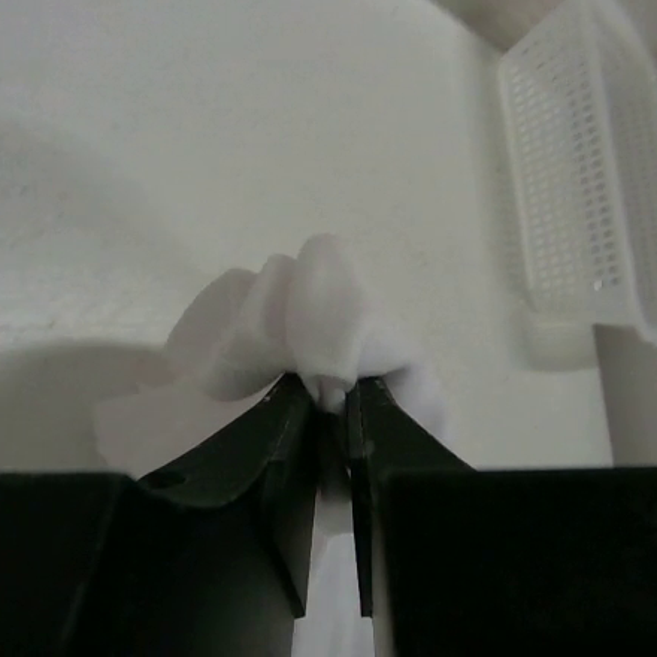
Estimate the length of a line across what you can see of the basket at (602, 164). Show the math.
True size: about 30.3 cm
Opposite edges: (560, 3), (616, 326)
Apparent size = sqrt((616 - 560)^2 + (326 - 3)^2) = 328 px
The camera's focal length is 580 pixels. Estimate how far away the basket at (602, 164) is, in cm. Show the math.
Depth = focal length * true size / apparent size = 580 * 30.3 / 328 = 53.6 cm
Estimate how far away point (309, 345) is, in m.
0.137
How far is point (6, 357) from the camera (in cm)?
22.0
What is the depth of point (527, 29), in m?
0.600
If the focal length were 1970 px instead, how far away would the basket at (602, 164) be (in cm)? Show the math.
Depth = focal length * true size / apparent size = 1970 * 30.3 / 328 = 182.0 cm
